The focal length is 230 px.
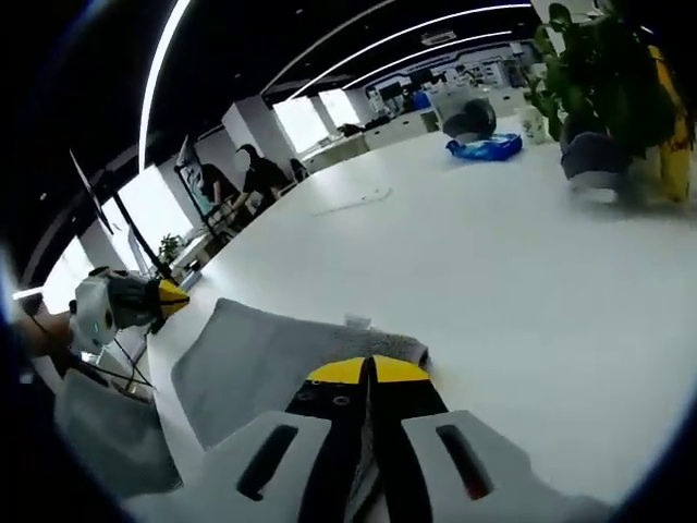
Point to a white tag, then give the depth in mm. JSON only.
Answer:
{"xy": [357, 321], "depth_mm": 217}

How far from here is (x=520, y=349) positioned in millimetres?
122

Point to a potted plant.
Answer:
(610,98)

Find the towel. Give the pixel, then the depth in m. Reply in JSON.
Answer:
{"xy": [283, 365], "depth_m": 0.192}

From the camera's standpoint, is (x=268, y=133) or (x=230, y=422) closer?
(x=230, y=422)

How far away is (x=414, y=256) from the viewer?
260 millimetres

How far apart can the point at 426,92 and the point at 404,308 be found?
3.370 m

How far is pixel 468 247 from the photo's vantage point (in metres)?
0.229

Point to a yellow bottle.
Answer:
[677,142]

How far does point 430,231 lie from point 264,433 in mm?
279

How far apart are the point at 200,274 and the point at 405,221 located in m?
0.724

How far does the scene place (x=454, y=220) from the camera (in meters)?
0.280

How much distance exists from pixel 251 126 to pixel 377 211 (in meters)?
4.441

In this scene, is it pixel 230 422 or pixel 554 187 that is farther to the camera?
pixel 554 187

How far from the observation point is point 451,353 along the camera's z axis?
148mm

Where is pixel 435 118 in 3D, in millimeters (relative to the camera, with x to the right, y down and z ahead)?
(864, -1601, 2297)

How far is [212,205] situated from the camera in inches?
67.57

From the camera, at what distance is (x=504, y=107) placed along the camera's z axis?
166.8cm

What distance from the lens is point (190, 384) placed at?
212 mm

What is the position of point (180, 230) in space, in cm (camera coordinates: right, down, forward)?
(-354.1, -44.5, 344.1)

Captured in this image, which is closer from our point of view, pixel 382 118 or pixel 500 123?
pixel 500 123
